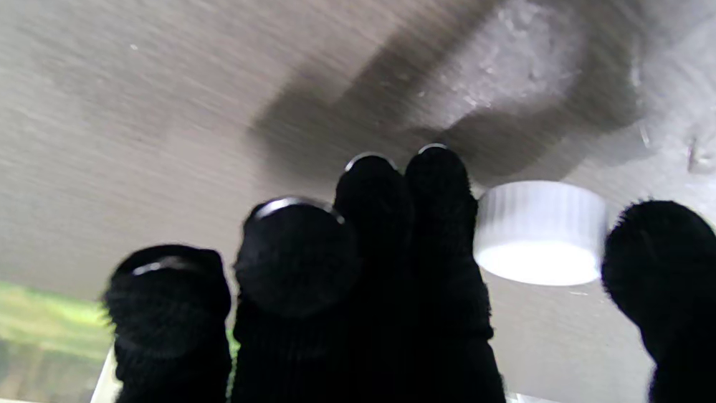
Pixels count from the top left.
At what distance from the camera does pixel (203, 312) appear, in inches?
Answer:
2.5 in
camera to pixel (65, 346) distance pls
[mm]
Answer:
289 mm
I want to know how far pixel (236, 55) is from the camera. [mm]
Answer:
78 mm
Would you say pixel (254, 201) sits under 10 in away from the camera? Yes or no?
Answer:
yes
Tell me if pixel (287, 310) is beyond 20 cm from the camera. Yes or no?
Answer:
no
